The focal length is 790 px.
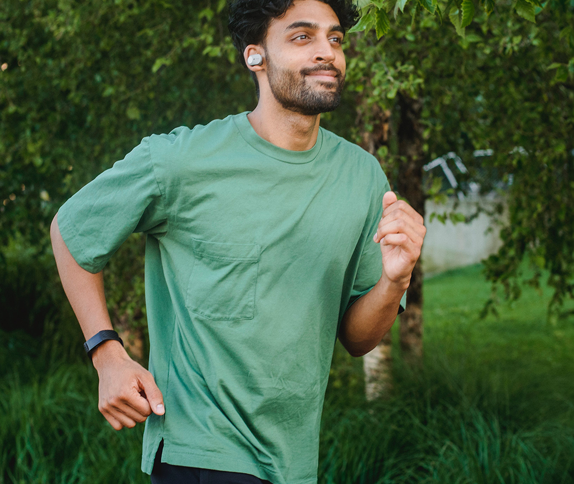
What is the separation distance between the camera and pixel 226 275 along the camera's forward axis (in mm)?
2132

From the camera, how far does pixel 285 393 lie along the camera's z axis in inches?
84.9

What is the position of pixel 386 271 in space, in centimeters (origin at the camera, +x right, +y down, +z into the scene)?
(26, 8, 208)

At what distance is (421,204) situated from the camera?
5.60 metres

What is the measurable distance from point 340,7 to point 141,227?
2.91ft

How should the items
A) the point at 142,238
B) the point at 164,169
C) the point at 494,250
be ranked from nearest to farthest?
the point at 164,169 < the point at 142,238 < the point at 494,250

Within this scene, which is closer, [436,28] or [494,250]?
[436,28]

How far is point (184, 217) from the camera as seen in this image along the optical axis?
2.18 meters

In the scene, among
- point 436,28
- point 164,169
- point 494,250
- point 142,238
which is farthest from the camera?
point 494,250

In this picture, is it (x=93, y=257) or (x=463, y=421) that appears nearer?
(x=93, y=257)

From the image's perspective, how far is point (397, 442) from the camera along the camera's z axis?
4524 millimetres

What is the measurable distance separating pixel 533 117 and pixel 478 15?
2.74 feet

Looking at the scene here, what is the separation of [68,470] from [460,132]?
341 centimetres

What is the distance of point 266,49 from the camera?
2284mm

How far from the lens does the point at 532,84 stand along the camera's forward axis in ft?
16.0

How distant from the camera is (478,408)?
478 centimetres

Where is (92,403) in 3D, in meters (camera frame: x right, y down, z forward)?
(-1.32, 1.09, 5.43)

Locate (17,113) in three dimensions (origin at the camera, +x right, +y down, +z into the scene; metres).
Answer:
(-1.97, -0.94, 5.79)

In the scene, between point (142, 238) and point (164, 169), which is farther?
point (142, 238)

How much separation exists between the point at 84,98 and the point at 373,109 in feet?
6.48

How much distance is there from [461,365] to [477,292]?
314 inches

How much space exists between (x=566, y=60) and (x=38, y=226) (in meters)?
4.07

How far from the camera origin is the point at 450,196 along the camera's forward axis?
22.3 ft
